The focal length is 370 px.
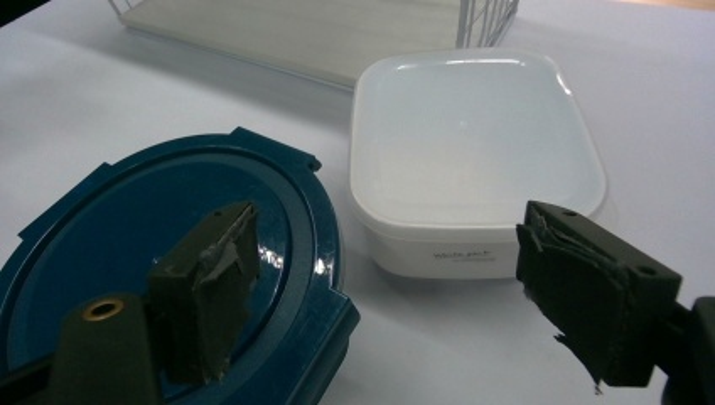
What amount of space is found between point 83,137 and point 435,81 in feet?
0.98

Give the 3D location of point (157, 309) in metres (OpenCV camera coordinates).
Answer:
(-0.036, 0.019, 0.066)

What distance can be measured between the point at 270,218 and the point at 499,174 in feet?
0.34

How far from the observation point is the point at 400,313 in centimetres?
19.7

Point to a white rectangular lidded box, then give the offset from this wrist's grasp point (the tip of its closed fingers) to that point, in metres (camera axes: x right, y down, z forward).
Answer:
[473, 164], offset (0.045, -0.024, 0.058)

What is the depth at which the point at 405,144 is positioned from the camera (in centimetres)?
18.1

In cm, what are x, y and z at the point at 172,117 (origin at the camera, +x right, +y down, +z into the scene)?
(-16.0, -7.4, 31.6)

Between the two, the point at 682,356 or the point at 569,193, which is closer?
the point at 682,356

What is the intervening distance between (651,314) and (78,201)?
8.85 inches

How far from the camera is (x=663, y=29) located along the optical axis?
31.2cm

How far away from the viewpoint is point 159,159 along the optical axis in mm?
190

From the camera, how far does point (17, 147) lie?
0.31 m

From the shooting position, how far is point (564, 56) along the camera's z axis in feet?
1.00

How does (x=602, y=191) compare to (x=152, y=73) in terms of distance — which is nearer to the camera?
(x=602, y=191)

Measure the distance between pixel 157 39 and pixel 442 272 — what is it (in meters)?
0.40

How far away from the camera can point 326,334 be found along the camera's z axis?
0.416 feet

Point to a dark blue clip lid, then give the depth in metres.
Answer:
[112,248], 0.167 metres

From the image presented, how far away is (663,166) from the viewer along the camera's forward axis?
23.3 centimetres

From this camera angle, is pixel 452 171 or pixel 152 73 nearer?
pixel 452 171
